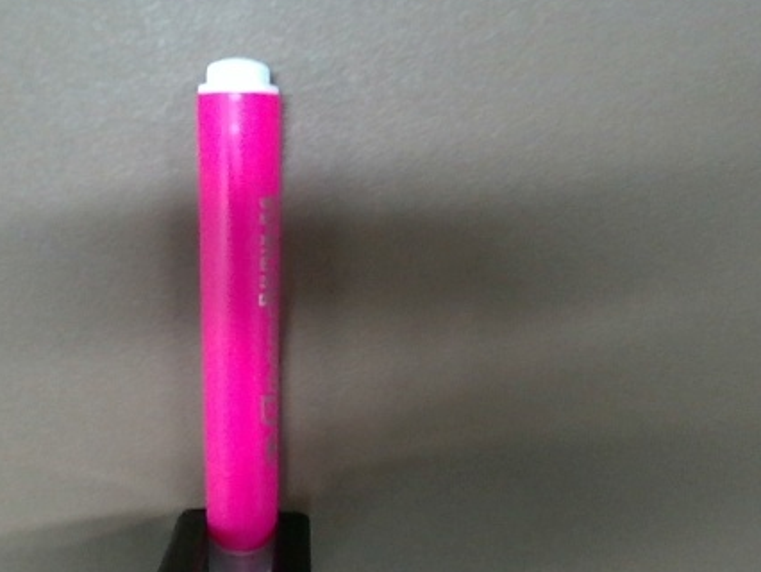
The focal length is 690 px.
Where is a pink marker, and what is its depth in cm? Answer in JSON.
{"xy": [240, 104], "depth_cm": 11.6}
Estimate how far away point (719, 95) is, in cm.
12.6
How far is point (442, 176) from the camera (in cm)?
13.1
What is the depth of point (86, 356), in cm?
14.1
